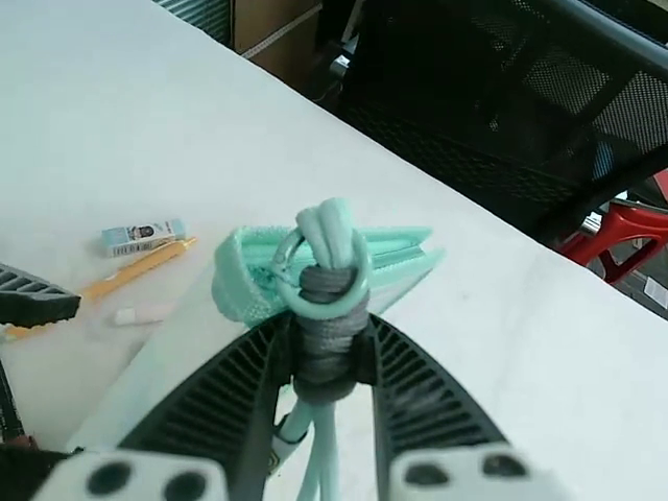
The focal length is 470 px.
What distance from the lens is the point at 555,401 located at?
42.4 cm

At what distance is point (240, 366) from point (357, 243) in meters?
0.042

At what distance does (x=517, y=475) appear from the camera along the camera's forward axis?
2.91 inches

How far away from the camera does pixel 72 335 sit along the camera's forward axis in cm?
33.0

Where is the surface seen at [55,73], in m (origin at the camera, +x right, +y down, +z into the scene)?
(-0.265, -0.163, 0.433)

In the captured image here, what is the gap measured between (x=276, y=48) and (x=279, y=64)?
64 mm

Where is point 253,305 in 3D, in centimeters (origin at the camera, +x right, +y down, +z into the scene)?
(-2.6, 1.5, 13.3)

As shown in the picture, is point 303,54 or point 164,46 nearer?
point 164,46

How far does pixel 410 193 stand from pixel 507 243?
0.391ft

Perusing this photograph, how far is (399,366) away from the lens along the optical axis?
0.109m

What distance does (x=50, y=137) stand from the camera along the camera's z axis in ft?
1.315

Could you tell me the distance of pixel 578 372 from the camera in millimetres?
450

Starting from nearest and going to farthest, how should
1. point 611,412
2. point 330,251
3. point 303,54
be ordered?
1. point 330,251
2. point 611,412
3. point 303,54

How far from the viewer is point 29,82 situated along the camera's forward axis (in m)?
0.418

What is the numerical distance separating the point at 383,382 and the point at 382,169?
1.398 feet

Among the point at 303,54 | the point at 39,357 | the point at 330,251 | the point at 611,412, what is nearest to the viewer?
the point at 330,251

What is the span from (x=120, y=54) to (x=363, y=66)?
1.438ft

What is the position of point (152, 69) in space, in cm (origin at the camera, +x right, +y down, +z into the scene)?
(-19.2, -18.2, 47.5)

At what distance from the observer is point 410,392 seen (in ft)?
0.321

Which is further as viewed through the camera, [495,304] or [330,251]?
[495,304]

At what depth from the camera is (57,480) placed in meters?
0.070

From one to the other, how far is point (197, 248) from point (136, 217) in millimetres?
56

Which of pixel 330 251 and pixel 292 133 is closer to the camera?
pixel 330 251
